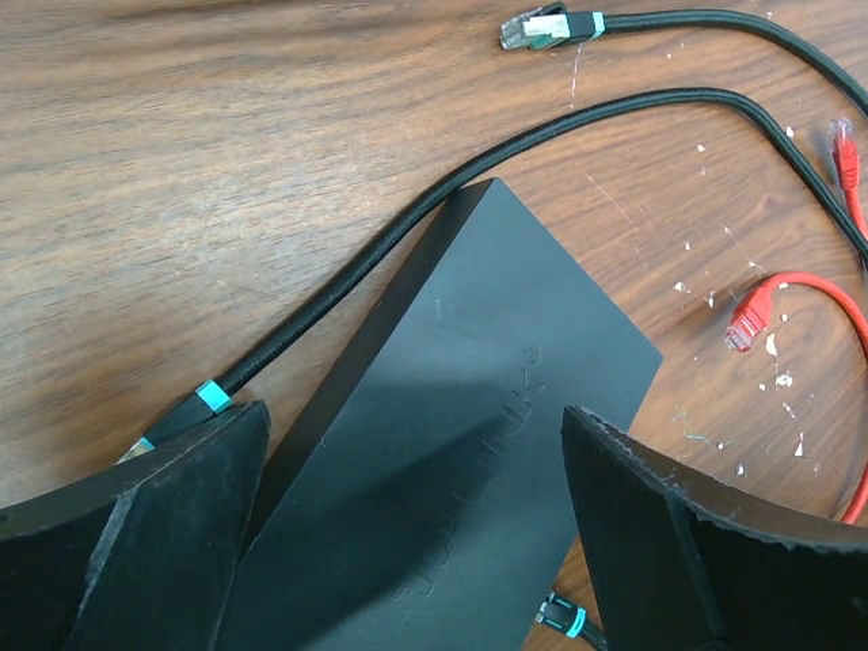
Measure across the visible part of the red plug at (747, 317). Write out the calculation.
Physical size: about 1.6 cm
Edge pixels: (735, 308), (764, 330)
Size in pixels = sqrt((764 - 735)^2 + (330 - 308)^2) = 36 px
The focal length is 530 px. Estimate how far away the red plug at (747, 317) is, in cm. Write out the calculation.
Depth = focal length * physical size / size in pixels = 530 * 1.6 / 36 = 23.6 cm
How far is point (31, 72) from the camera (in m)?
0.124
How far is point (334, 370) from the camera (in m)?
0.158
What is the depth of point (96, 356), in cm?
13.2
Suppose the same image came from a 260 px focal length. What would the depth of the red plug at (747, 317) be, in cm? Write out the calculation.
Depth = focal length * physical size / size in pixels = 260 * 1.6 / 36 = 11.6 cm
